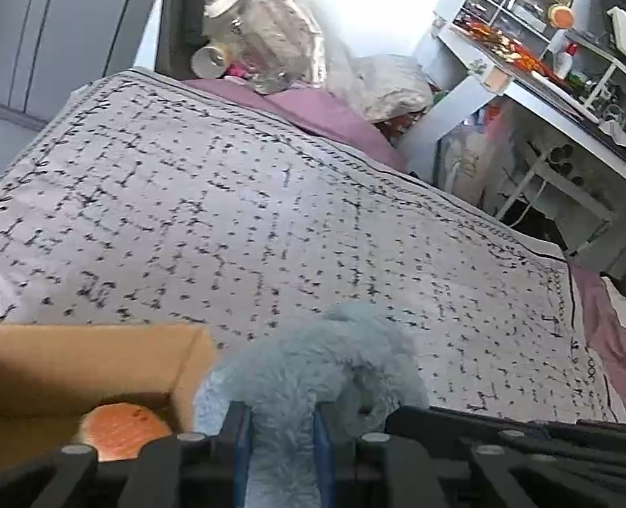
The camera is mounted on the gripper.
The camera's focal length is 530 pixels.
> 20 inches — is the spot at (624, 89) closer than that to the camera? Reply YES or NO.
NO
> Give the depth of the spot at (37, 376) relative to the camera. Answer in a sentence.
From the viewpoint of this photo, the spot at (37, 376) is 10.3 inches away.
> what is distance of the spot at (482, 215) to the camera
Answer in a sentence.
The z-distance from the camera to the spot at (482, 215) is 32.5 inches.
> How far away does the spot at (554, 146) sit from the point where this was shot? Answer in a sentence.
The camera sees the spot at (554, 146) at a depth of 44.7 inches.
> Along the viewing direction, how far away is the spot at (322, 393)? Answer in a sentence.
In camera coordinates, the spot at (322, 393) has a depth of 5.9 inches.
> Checking: how far is the spot at (608, 500) from my camera right now? Answer in a sentence.
From where the picture was taken, the spot at (608, 500) is about 2.7 inches away.
> Guess how far the spot at (317, 228) is from the lens. Answer in a sentence.
The camera's distance to the spot at (317, 228) comes out to 23.8 inches.
